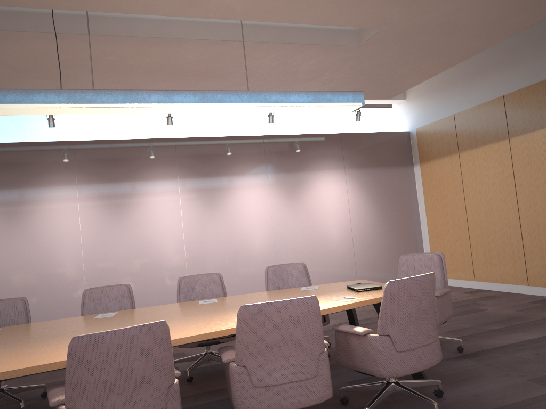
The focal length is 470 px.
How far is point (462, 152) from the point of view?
26.7 ft

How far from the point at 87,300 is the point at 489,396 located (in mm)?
3686

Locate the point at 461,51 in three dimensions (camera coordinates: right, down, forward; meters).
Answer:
(2.08, -1.69, 5.22)

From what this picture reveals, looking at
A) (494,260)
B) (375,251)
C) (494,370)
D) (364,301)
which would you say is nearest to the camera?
(364,301)

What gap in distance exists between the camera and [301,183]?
855 cm

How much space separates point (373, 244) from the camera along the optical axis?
29.4ft

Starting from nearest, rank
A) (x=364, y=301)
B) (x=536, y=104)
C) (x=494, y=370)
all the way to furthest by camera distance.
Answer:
(x=364, y=301), (x=494, y=370), (x=536, y=104)

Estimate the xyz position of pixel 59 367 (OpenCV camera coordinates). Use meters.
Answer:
(-1.18, 0.90, 2.60)

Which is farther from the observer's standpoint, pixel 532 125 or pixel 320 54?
pixel 532 125

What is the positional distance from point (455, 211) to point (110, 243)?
5.89 m

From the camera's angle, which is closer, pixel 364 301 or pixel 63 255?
pixel 364 301

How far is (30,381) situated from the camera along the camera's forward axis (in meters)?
5.09

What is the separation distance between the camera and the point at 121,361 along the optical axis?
90.1 inches

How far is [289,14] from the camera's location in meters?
3.87

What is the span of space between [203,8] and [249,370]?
266cm

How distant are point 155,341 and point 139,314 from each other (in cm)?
176

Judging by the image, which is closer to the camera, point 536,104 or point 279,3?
point 279,3

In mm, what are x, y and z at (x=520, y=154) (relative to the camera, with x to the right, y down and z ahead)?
(3680, -741, 7025)

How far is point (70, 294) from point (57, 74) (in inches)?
146

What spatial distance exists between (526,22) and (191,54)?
323 centimetres

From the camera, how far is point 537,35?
6.63 metres

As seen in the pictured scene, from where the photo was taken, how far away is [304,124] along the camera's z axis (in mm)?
9046

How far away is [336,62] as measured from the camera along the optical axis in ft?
16.8
